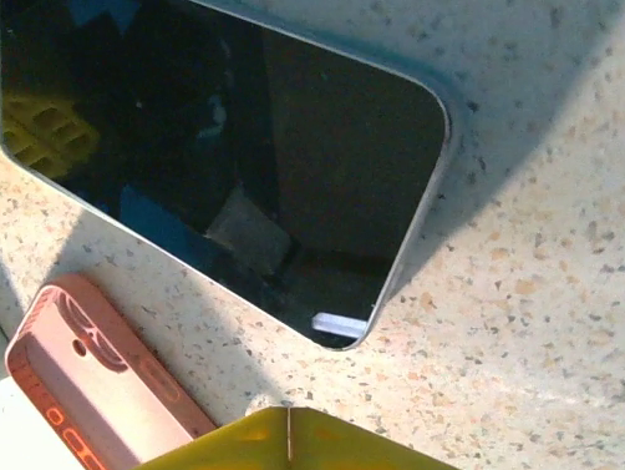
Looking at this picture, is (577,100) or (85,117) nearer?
(577,100)

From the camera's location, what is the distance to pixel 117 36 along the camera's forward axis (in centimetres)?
13.9

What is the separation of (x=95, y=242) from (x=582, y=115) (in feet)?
0.513

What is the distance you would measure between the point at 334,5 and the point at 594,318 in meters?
0.098

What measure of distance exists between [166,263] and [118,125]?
0.048 meters

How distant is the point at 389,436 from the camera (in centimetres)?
14.8

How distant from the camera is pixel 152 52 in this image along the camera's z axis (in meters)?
0.135

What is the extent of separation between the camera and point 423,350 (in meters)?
0.136

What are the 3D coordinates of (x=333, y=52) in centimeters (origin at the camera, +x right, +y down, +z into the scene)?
(0.5, -4.2, 11.5)

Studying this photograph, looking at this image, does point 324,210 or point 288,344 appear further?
point 288,344

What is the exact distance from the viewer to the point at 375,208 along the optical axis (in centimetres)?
12.1

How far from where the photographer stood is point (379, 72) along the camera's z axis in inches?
4.41

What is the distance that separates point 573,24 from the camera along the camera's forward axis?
10.5 cm

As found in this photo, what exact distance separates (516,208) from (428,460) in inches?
2.72

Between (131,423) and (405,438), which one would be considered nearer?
(405,438)

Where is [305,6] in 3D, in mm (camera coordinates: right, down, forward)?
(-2, -57, 125)

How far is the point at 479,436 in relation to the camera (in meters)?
0.137

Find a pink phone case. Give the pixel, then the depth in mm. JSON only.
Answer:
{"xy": [101, 390], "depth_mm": 194}
